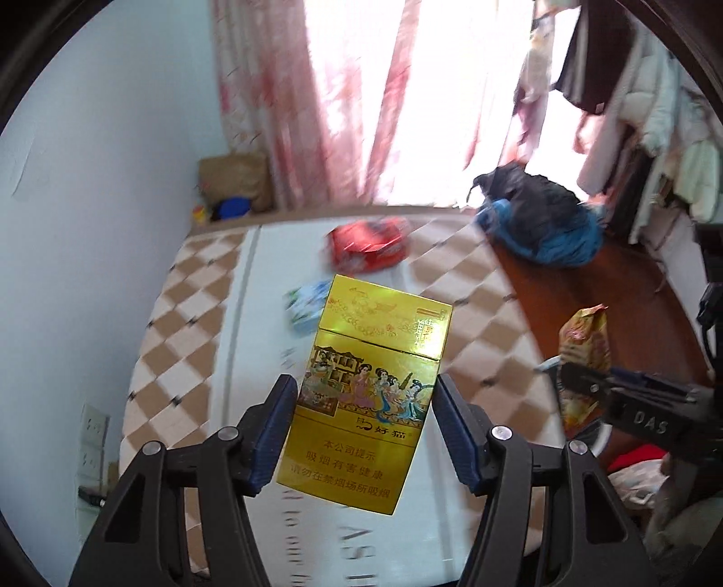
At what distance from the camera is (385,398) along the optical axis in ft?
0.325

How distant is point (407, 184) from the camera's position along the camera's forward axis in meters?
1.015

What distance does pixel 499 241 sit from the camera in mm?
1102

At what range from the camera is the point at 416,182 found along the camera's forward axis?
1014 millimetres

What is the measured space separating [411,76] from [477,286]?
2.475 ft

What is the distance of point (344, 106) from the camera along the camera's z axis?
703 mm

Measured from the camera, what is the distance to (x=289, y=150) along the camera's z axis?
0.754m

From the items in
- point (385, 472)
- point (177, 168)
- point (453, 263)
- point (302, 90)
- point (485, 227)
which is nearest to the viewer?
point (385, 472)

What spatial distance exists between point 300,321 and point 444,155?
0.950 m

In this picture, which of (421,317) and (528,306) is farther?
(528,306)

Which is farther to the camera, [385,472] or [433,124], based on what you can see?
[433,124]

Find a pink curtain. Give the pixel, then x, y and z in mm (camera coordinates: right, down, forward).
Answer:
[289,99], at (-209, -587, 604)

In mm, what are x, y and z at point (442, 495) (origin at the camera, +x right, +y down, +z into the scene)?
(78, 186, 218)

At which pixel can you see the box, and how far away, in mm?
[368,398], 99 mm

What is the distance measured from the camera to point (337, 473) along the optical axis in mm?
92

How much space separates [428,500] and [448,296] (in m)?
0.257

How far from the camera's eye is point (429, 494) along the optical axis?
21.9cm

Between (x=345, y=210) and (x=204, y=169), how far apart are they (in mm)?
824

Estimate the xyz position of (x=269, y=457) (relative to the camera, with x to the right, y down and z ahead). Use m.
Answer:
(-0.029, 0.046, 0.072)
